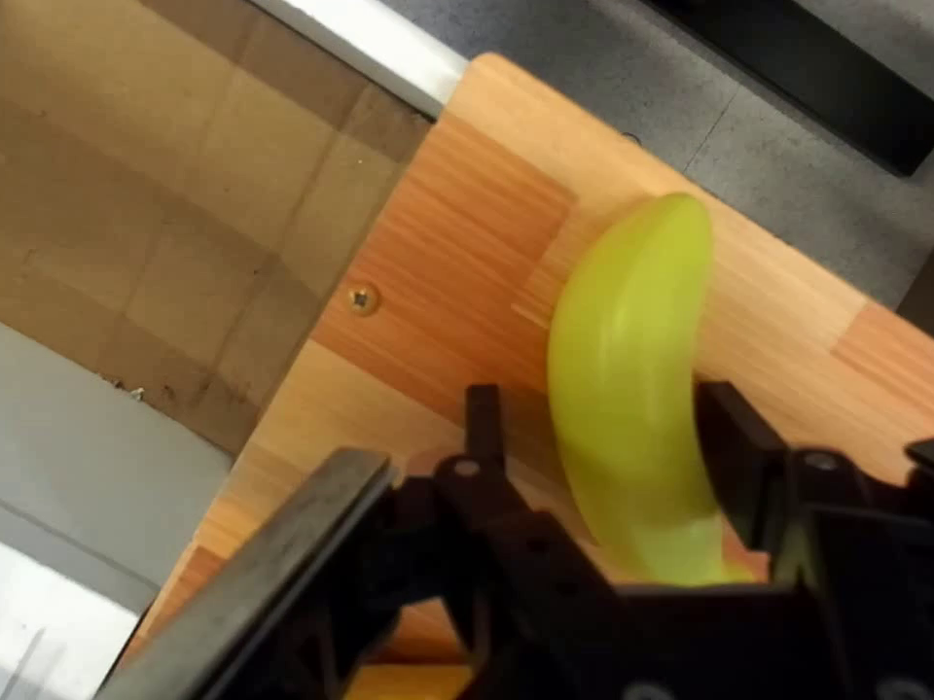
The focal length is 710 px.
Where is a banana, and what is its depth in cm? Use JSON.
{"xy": [628, 379], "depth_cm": 15.7}
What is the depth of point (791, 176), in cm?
78.8
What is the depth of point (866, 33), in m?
0.752
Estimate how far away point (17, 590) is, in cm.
19.5
